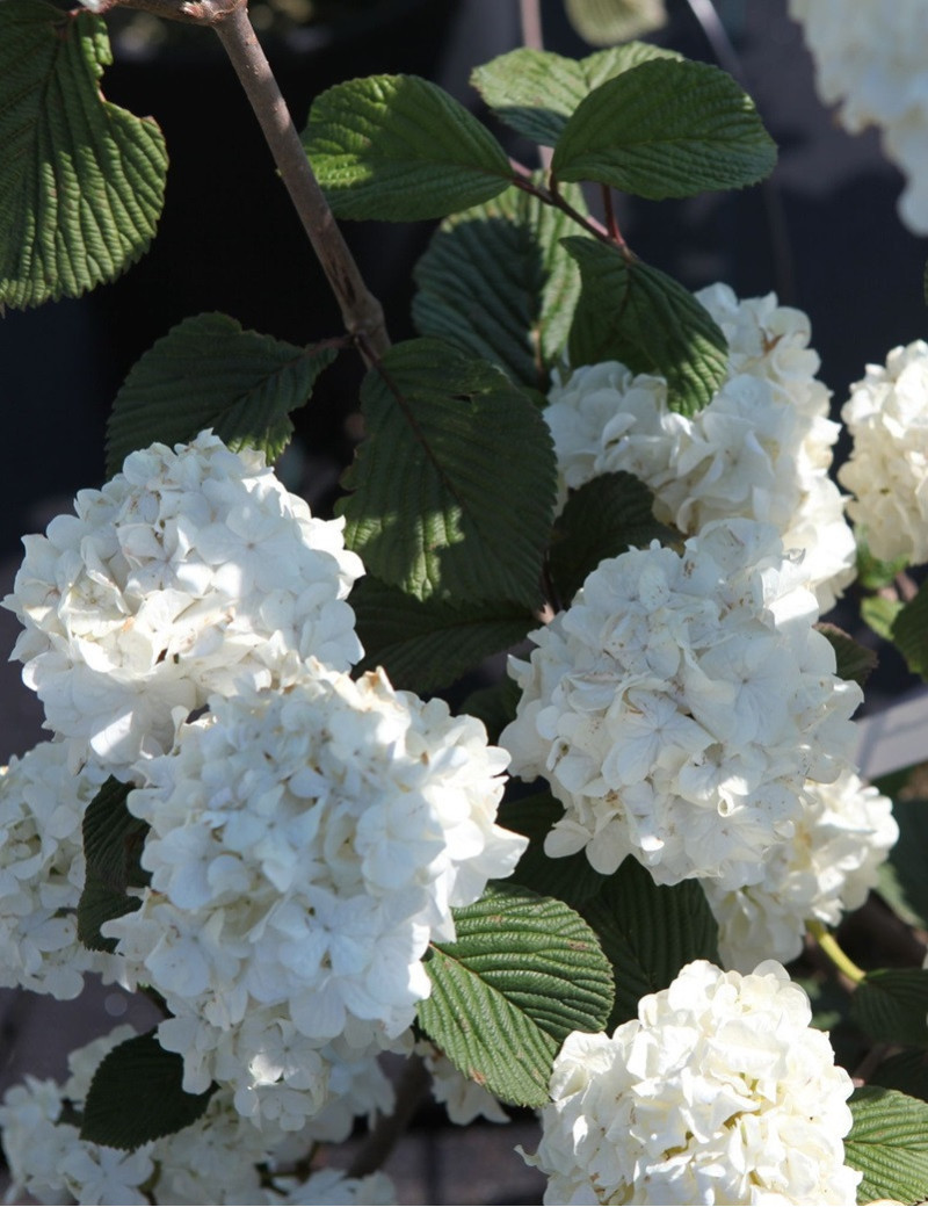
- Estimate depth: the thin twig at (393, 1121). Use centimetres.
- About 55.3 centimetres.
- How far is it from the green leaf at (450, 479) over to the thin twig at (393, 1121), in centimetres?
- About 19.8 centimetres.
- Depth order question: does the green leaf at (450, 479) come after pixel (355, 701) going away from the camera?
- yes
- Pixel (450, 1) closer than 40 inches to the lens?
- yes
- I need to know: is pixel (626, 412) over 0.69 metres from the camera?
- no
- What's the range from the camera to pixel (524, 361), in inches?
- Maybe 19.9 inches.
